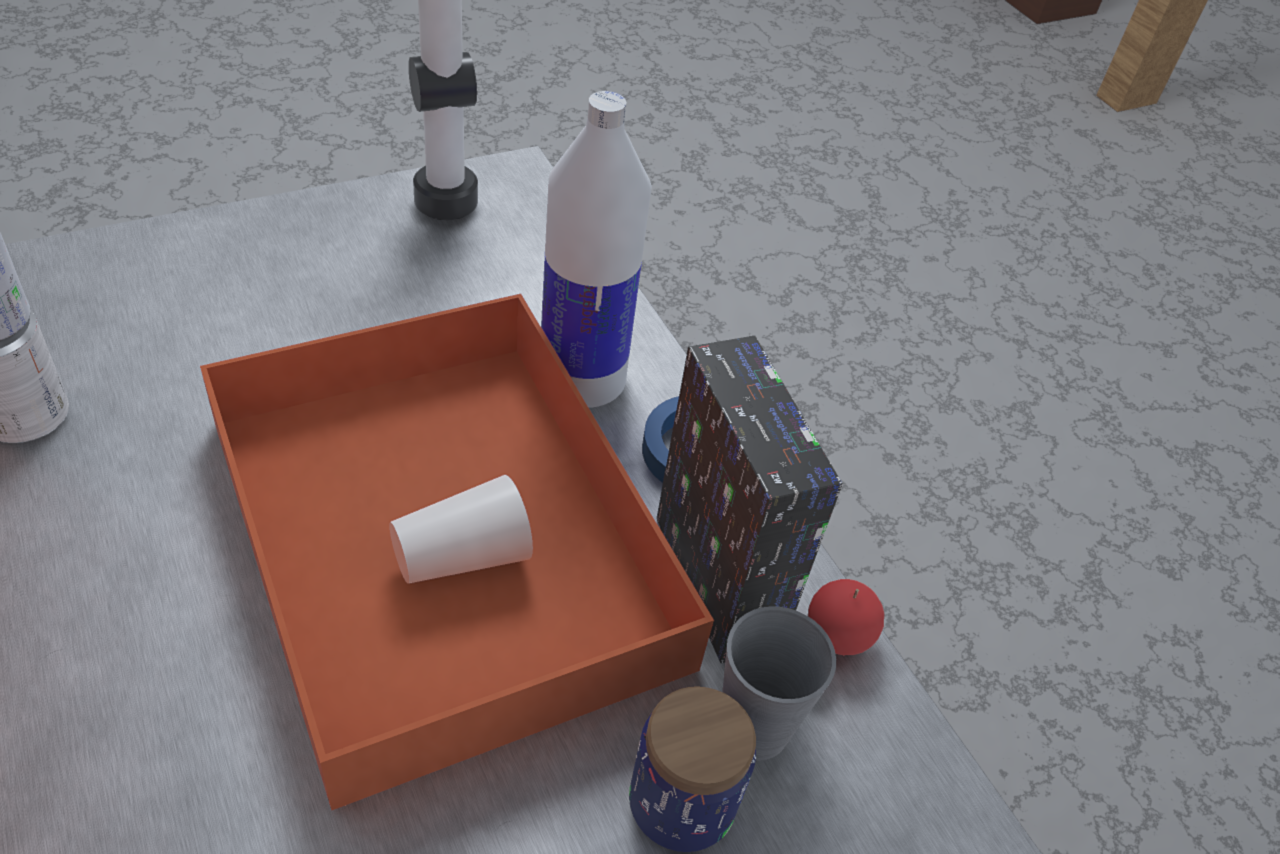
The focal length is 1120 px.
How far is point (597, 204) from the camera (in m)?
0.919
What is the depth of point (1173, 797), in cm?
162.8
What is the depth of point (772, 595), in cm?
85.7
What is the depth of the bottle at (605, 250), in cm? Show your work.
Physical span ≈ 8.5 cm
Opposite edges: (545, 242), (642, 255)
Span in pixels = √((642 − 545)² + (255 − 242)²) = 98 px
Distance from the camera = focal length × physical span / span in pixels = 1120 × 8.5 / 98 = 97.1 cm
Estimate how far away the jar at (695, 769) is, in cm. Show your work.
Physical span ≈ 7.6 cm
Opposite edges: (637, 755), (747, 783)
Span in pixels = √((747 − 637)² + (783 − 755)²) = 114 px
Distance from the camera = focal length × physical span / span in pixels = 1120 × 7.6 / 114 = 74.7 cm
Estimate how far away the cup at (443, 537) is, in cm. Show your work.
Physical span ≈ 10.7 cm
Opposite edges: (395, 551), (526, 514)
Span in pixels = √((526 − 395)² + (551 − 514)²) = 136 px
Distance from the camera = focal length × physical span / span in pixels = 1120 × 10.7 / 136 = 88.1 cm
